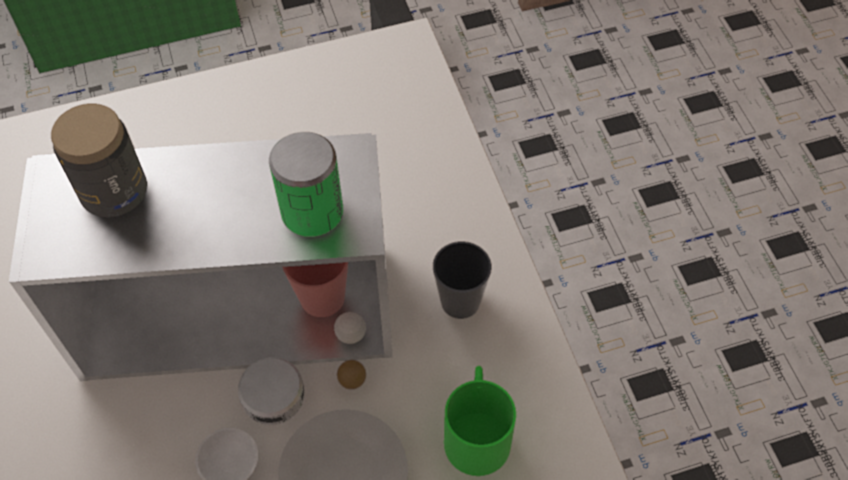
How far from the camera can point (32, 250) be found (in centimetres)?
118.2

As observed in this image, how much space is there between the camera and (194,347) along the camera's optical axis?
1.405 m

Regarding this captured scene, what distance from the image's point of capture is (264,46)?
2.951 m

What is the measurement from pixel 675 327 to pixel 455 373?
121.0 centimetres

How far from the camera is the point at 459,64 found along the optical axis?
2.909 meters

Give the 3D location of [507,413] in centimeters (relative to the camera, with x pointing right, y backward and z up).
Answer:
(10.6, -130.1, -21.9)

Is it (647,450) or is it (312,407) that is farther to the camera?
(647,450)

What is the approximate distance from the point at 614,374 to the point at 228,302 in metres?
1.221

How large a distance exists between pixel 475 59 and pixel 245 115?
1392 mm

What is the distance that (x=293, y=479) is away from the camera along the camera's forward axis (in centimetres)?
130.6

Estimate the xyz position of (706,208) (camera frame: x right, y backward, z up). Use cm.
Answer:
(72.7, -264.5, 8.1)

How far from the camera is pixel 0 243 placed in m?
1.509

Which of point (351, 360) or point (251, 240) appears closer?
point (251, 240)

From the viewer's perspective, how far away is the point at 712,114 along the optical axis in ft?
9.208

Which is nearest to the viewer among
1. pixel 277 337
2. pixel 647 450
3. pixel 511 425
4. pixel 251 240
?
pixel 251 240

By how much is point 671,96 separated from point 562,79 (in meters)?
0.303

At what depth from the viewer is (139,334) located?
1.417 metres
